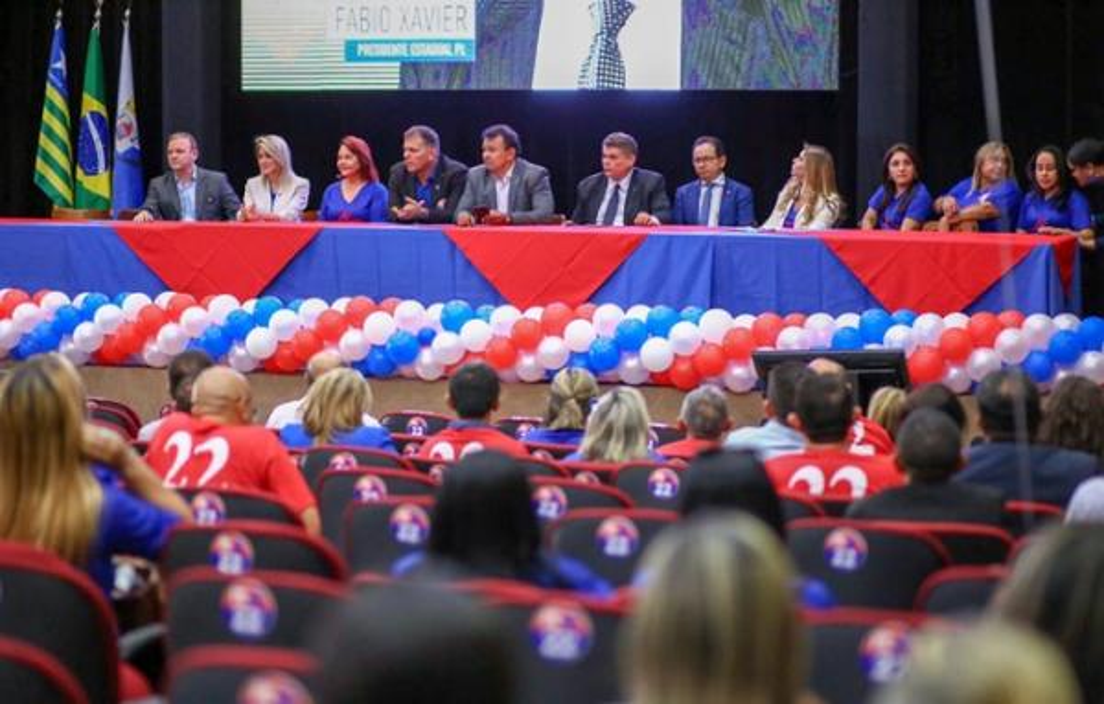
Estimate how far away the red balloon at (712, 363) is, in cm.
1444.8
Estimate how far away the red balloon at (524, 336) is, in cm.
1485.0
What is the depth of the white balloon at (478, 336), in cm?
1483.8
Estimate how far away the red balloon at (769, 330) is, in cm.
1447.2
